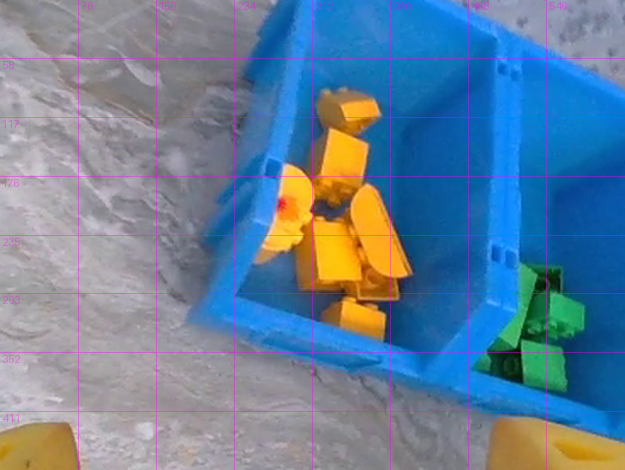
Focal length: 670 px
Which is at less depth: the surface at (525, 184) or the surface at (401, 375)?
the surface at (401, 375)
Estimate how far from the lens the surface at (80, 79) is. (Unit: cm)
about 43.2cm
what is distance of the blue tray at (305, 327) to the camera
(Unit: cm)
about 38.6cm
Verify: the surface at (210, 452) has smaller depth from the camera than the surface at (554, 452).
no
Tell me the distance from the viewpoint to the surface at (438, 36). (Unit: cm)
about 45.8cm
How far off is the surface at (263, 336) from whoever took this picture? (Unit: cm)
about 38.5cm
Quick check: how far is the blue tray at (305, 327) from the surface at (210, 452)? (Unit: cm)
about 9.4cm
